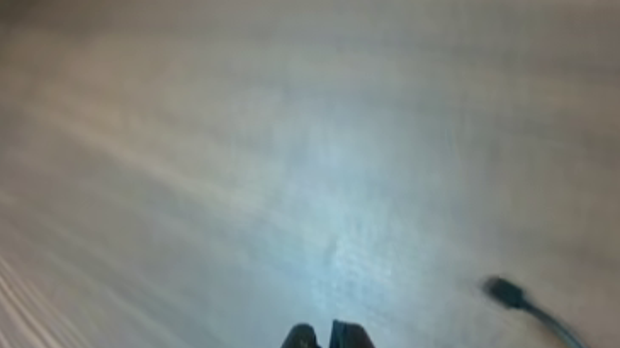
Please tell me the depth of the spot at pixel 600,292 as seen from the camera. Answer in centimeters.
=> Around 24.2 cm.
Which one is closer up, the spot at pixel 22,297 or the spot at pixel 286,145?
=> Looks like the spot at pixel 286,145.
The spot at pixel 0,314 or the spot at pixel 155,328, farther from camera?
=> I'd go with the spot at pixel 0,314.
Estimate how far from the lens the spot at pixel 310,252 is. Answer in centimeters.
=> Depth: 33.0 cm.
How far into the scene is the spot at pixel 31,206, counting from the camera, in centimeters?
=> Somewhere near 50.2 cm.
